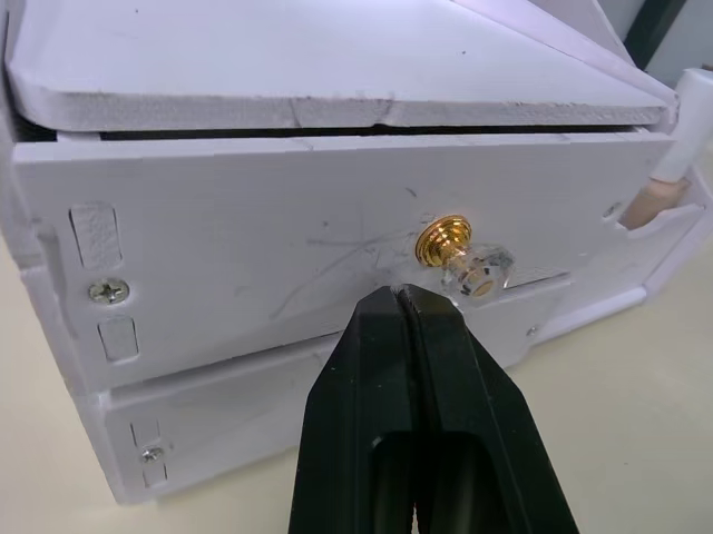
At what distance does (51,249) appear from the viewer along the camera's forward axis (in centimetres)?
6.5

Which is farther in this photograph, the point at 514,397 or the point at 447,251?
the point at 447,251

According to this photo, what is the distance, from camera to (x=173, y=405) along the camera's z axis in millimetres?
99

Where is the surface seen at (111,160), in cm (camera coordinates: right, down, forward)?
(-3.3, -1.4, 6.0)

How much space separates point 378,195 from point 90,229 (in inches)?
1.91

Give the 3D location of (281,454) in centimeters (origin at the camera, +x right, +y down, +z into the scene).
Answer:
(-2.4, 6.6, 15.2)

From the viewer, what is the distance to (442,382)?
6.4 centimetres

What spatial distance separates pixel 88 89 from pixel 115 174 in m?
0.012

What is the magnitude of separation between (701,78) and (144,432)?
10.00 inches

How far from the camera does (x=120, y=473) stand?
0.108m

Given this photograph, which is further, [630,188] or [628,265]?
[628,265]

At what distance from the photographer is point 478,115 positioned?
0.292 feet

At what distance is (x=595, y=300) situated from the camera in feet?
0.749

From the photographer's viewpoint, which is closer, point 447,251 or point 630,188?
point 447,251

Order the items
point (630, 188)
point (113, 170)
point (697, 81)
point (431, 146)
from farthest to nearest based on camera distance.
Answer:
point (697, 81) → point (630, 188) → point (431, 146) → point (113, 170)

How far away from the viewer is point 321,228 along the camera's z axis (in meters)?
0.083

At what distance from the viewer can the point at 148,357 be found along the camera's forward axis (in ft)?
0.286

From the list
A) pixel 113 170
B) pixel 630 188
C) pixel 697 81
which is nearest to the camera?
pixel 113 170

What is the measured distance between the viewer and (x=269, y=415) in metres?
0.120

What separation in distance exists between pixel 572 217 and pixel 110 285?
116 millimetres

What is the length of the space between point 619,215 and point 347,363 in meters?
0.113

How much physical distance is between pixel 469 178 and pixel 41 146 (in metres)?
0.075

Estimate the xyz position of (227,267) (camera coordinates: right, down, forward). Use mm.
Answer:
(-22, 0, 80)
